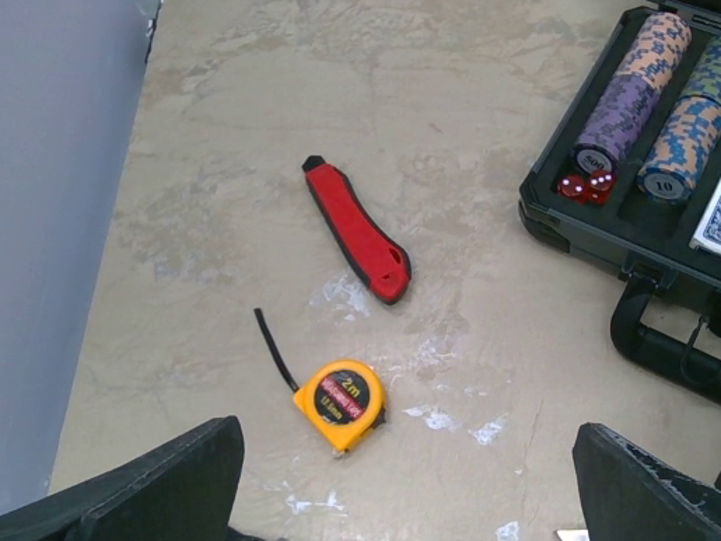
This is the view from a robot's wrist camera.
**Question:** Please report the left/right offset of the yellow tape measure from the gripper. I need it in inches.
**Answer:** In the left-right direction, the yellow tape measure is displaced from the claw by 2.4 inches left.

**Question:** How far from the tips of my gripper is the red-handled knife? I need it in inches.
**Answer:** The red-handled knife sits 12.8 inches from the gripper's fingertips.

**Question:** What forward advance puts the fingertips level with the yellow tape measure? I need it in inches.
**Answer:** In the gripper's forward direction, the gap from the tips to the yellow tape measure measures 6.7 inches.

